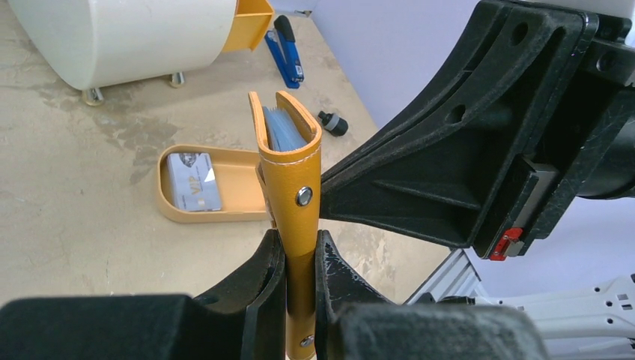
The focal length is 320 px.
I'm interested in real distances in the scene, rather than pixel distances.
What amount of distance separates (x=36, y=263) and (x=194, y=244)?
0.16m

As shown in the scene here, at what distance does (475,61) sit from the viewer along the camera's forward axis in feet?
0.43

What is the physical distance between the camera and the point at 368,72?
0.82 m

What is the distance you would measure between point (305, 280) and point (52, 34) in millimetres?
445

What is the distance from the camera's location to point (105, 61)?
33.5cm

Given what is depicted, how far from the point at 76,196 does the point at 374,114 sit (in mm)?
659

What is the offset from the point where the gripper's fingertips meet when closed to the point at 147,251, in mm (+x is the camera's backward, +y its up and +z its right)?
(-244, -59, -207)

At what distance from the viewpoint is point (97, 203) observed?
0.38 meters

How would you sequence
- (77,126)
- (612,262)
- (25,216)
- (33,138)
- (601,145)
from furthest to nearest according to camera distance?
(612,262)
(77,126)
(33,138)
(25,216)
(601,145)

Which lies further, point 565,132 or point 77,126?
point 77,126

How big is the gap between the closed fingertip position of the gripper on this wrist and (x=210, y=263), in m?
0.33

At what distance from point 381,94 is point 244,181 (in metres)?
0.46

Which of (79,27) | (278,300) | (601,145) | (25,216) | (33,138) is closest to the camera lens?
(278,300)

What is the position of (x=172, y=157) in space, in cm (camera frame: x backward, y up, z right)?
(-43.2, 3.5, -20.2)

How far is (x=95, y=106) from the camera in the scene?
0.43 metres

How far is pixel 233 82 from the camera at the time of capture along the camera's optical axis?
0.60m

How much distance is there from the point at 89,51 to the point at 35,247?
210 mm

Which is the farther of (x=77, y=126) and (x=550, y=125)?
(x=77, y=126)

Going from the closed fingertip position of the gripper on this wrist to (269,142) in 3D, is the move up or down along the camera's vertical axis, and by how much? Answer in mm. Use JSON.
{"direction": "up", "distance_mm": 38}

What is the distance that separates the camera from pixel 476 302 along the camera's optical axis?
2.368 feet

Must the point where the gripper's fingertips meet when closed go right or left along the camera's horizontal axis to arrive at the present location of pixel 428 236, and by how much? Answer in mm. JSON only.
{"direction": "right", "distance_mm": 58}

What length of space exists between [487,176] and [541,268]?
2.264 feet

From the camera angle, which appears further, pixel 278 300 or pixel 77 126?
pixel 77 126

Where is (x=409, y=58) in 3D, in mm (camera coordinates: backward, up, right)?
(-743, 287, 201)

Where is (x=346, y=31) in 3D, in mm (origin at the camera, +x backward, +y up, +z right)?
(-835, 395, 62)

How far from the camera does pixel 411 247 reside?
68.9cm

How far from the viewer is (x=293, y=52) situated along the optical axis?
0.67m
